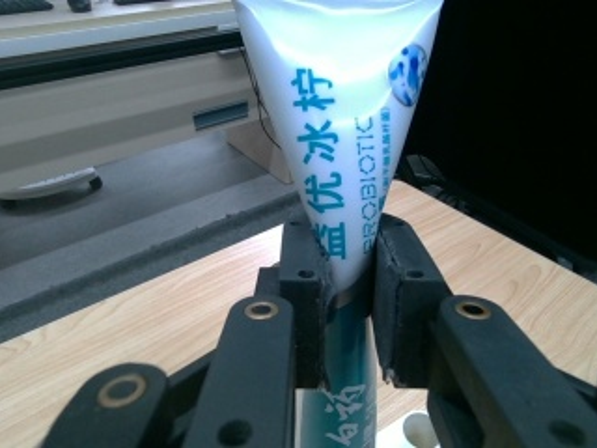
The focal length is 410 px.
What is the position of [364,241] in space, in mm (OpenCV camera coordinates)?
(15, 4, 89)

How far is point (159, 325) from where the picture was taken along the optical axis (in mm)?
396

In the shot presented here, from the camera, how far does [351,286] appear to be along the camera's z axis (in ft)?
0.304

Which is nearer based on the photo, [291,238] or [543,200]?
[291,238]

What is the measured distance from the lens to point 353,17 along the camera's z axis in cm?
7.3

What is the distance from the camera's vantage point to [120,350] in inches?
14.71

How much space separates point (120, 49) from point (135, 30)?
10.68 inches

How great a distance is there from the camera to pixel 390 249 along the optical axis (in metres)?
0.086

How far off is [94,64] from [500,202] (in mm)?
1268

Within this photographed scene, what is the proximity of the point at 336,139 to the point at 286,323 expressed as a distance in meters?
0.036

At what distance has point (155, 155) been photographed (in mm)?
2070

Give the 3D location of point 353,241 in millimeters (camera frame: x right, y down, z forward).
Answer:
(12, 4, 88)

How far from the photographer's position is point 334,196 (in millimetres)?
84

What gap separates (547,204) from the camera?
4.002 ft

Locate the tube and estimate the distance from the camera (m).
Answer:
(346, 140), 0.078 m

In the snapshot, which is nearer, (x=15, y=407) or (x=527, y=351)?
(x=527, y=351)

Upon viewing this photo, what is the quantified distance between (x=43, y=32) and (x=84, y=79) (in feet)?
0.575

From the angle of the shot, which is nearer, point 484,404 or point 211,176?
point 484,404
